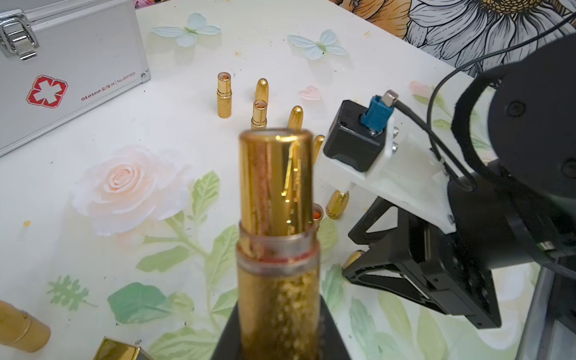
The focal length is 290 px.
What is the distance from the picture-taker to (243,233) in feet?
0.217

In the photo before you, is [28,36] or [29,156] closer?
[28,36]

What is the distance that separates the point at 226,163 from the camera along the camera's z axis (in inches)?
14.20

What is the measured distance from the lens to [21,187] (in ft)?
1.007

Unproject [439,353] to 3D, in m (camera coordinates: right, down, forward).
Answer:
(0.132, 0.140, 0.278)

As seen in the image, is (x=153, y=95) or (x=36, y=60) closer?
(x=36, y=60)

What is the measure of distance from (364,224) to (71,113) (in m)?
0.367

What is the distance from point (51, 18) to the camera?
0.918ft

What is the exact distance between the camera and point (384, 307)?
0.960 ft

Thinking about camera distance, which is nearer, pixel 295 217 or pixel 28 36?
pixel 295 217

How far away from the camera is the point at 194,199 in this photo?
328 mm

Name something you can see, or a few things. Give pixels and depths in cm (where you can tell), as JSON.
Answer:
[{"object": "gold lipstick", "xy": [276, 256]}, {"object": "gold cap", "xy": [8, 323], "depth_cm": 19.9}]

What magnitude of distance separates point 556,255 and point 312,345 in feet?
0.565

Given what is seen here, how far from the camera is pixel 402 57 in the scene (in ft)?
1.834

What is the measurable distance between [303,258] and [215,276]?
0.242 m

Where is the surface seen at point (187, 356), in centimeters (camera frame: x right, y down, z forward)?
(-8.1, 13.0, 25.0)

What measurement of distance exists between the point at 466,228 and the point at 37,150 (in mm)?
428

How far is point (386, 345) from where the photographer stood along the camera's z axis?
0.275 meters
